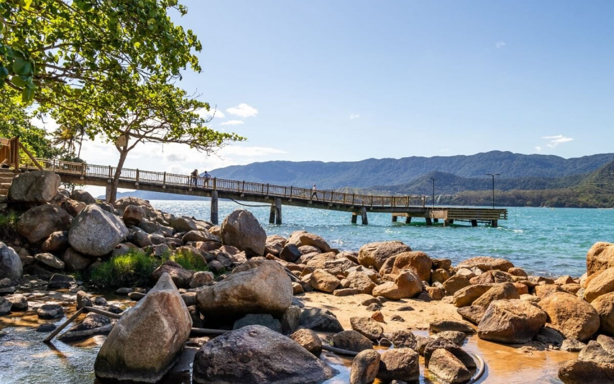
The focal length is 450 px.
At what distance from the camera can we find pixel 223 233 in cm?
1348

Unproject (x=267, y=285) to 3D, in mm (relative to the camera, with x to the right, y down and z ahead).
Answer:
(-560, 1318, 6344)

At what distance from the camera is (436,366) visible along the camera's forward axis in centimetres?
514

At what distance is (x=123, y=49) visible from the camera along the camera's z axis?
9.88 metres

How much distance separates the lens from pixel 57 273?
30.8 ft

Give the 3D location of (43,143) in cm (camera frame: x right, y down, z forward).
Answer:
(-1887, -350, 3222)

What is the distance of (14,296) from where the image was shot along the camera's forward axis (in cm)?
718

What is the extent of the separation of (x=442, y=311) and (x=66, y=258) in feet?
26.0

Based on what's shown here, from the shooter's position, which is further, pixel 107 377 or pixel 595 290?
pixel 595 290

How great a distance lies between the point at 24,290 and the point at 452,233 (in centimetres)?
3106

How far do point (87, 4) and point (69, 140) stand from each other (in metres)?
50.1

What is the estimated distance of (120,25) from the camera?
29.4 feet

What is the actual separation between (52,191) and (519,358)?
10985 millimetres

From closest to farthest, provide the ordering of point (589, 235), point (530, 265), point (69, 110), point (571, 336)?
point (571, 336) → point (69, 110) → point (530, 265) → point (589, 235)

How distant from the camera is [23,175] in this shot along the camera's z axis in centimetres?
1149

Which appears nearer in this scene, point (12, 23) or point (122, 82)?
point (12, 23)

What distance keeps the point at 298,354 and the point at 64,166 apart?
33.9 m

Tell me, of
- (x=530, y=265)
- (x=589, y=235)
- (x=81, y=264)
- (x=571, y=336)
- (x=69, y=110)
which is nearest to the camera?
(x=571, y=336)

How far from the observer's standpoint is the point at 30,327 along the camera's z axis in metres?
6.11

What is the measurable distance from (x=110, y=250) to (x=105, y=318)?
12.8 ft

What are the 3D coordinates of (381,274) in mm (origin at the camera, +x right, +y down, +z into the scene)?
(2048, 2259, 12367)

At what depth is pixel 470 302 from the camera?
892 cm

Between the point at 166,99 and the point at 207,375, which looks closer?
the point at 207,375
